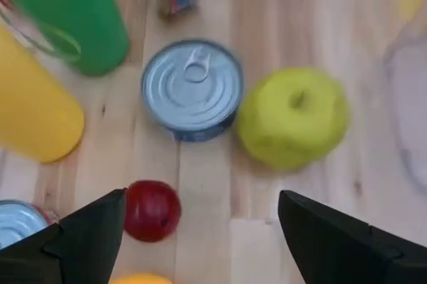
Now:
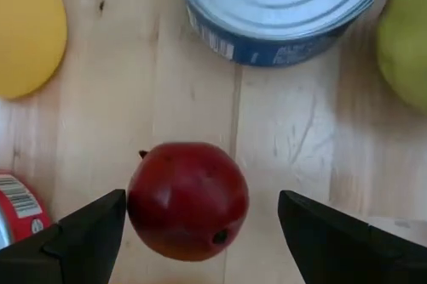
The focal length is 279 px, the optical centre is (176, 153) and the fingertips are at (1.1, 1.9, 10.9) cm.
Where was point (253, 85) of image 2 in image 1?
[187, 153]
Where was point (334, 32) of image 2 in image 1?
[221, 125]
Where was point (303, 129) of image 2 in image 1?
[214, 174]
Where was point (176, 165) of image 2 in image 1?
[143, 190]
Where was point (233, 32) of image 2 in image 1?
[172, 127]
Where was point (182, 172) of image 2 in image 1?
[146, 194]
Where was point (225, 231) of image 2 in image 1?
[167, 219]
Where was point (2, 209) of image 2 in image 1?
[46, 222]
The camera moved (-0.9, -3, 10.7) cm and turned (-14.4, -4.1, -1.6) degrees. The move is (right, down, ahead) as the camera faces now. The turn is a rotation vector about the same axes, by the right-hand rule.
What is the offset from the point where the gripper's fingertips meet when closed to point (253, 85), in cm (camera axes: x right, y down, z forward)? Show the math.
Match in image 1: (187, 153)
Lens distortion: small
Without the rotation = (187, 153) rotated by (14.4, 4.1, 1.6) degrees = (209, 82)
Shift in x = 209 - 253 = -44 px
Pixels from centre = 209 - 176 = 33 px
Depth = (focal length × move right - pixels from centre × move ahead) / shift = (279 × (-0.9) - 33 × 10.7) / (-44) = (-251.1 - 353.1) / (-44) = -604.2 / (-44) = 13.7 cm
Right of the camera = (x - centre x) × depth / focal length = (253 - 176) × 13.7 / 279 = 3.8 cm
Down from the camera = (y - centre y) × depth / focal length = (85 - 153) × 13.7 / 279 = -3.3 cm
From the fingertips = (right, down, depth) - fingertips = (3.8, -3.3, 13.7) - (1.1, 1.9, 10.9) = (2.7, -5.2, 2.8) cm
Is that point where the fingertips would close? no
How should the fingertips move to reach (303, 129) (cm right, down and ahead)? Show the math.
Match in image 1: (214, 174)
Lens distortion: small
Without the rotation = (214, 174) rotated by (14.4, 4.1, 1.6) degrees = (236, 105)
Shift in x = 236 - 303 = -67 px
Pixels from centre = 236 - 176 = 60 px
Depth = (focal length × move right - pixels from centre × move ahead) / shift = (279 × (-0.9) - 60 × 10.7) / (-67) = (-251.1 - 642) / (-67) = -893.1 / (-67) = 13.3 cm
Right of the camera = (x - centre x) × depth / focal length = (303 - 176) × 13.3 / 279 = 6.1 cm
Down from the camera = (y - centre y) × depth / focal length = (129 - 153) × 13.3 / 279 = -1.1 cm
From the fingertips = (right, down, depth) - fingertips = (6.1, -1.1, 13.3) - (1.1, 1.9, 10.9) = (5.0, -3.0, 2.4) cm
Is that point where the fingertips would close? no
